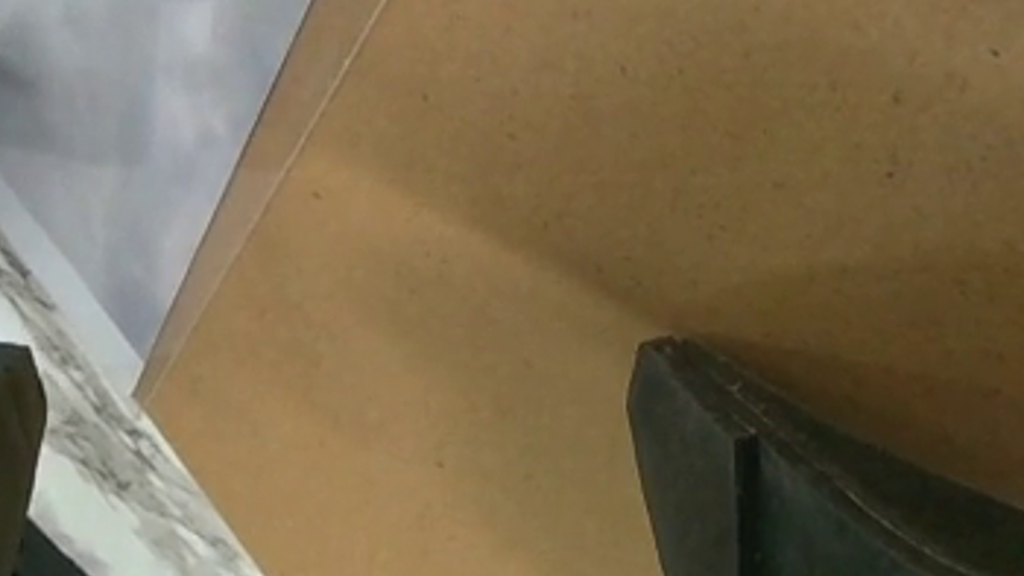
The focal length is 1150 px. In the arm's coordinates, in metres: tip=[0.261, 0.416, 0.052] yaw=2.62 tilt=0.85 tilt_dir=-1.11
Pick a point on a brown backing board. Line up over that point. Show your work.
Brown backing board: at (846, 21)
Spot straight below the gripper: (489, 280)
Error right in the picture ≈ 0.047 m
Error up in the picture ≈ 0.047 m
Picture right, in the arm's axes = (cos(yaw), sin(yaw)) = (cos(2.62), sin(2.62)) = (-0.867, 0.498)
Picture up, in the arm's axes = (-sin(yaw), cos(yaw)) = (-0.498, -0.867)
Move = error right × picture right + error up × picture up = 0.047 × (-0.867, 0.498) + 0.047 × (-0.498, -0.867) = (-0.064, -0.017) m
Goal = tip + move = (0.261, 0.416) + (-0.064, -0.017) = (0.197, 0.399) m
Distance to move = √((-0.064)² + (-0.017)²) = 0.066 m
Already lined up (within 0.02 m)? 0.066 ≥ 0.02, so no
